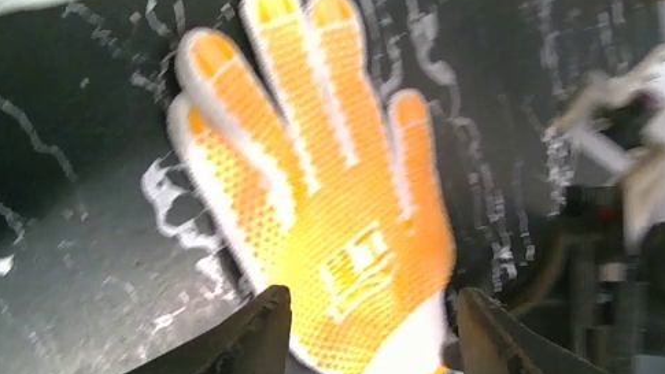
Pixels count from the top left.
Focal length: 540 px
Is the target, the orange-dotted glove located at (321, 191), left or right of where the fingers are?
Left for the orange-dotted glove located at (321, 191).

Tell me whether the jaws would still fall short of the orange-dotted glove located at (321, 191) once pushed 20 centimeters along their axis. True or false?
false

